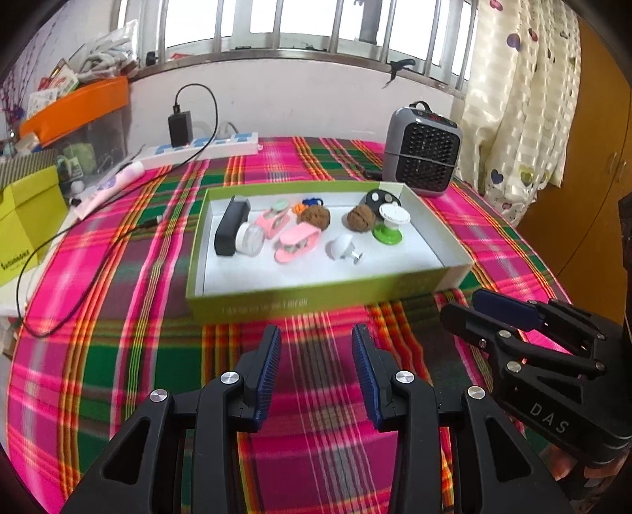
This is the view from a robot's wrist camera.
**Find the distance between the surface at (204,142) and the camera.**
Around 0.377 m

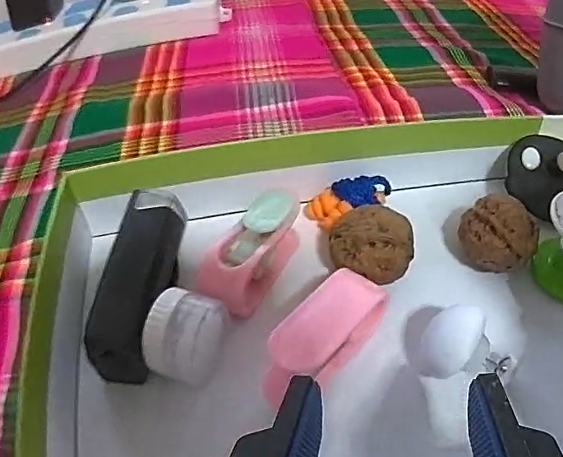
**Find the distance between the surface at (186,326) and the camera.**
Around 0.144 m

